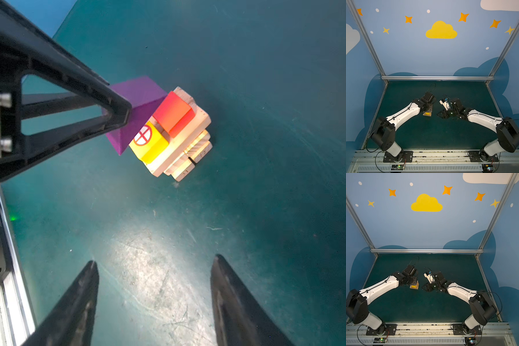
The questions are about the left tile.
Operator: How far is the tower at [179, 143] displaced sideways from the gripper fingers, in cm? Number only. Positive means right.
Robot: 3.4
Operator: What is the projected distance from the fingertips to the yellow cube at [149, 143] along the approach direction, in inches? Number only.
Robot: 4.1
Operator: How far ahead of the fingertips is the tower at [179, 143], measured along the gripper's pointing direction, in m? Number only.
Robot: 0.110
